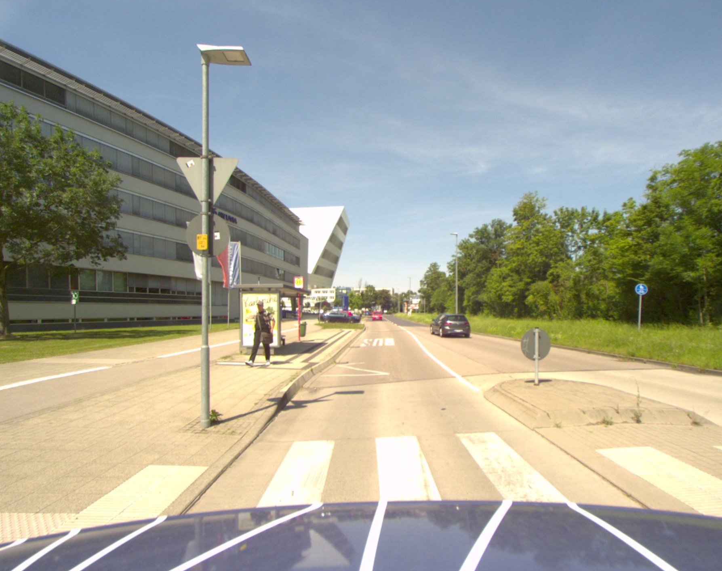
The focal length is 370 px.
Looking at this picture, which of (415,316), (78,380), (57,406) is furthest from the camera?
(415,316)

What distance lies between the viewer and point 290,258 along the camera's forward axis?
63523mm

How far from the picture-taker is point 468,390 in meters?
7.59

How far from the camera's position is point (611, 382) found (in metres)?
8.27

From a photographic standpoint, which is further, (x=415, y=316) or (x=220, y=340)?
(x=415, y=316)

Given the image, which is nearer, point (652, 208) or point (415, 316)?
point (652, 208)

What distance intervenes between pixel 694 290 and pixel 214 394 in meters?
26.0

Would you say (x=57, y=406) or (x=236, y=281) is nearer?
(x=57, y=406)

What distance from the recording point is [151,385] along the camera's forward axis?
7.88 m

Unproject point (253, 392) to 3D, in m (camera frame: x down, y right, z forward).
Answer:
(2.13, -2.10, 7.29)

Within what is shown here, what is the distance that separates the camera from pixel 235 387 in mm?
7677

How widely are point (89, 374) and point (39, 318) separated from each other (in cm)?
2366

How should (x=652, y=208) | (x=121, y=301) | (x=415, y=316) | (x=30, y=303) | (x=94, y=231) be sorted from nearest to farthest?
(x=94, y=231) → (x=652, y=208) → (x=30, y=303) → (x=121, y=301) → (x=415, y=316)

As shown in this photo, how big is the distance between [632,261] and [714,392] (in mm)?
18218

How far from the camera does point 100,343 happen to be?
16.7 meters

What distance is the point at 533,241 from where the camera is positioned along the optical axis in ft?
143

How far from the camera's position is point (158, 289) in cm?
4242

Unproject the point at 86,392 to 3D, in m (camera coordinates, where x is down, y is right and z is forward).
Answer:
(2.10, -5.32, 7.39)

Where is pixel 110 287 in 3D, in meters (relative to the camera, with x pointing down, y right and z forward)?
(0.33, -20.36, 31.61)

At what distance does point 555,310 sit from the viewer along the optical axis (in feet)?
127

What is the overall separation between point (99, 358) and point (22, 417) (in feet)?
24.1

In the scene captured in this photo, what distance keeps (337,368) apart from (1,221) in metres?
15.1

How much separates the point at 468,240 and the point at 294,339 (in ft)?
208
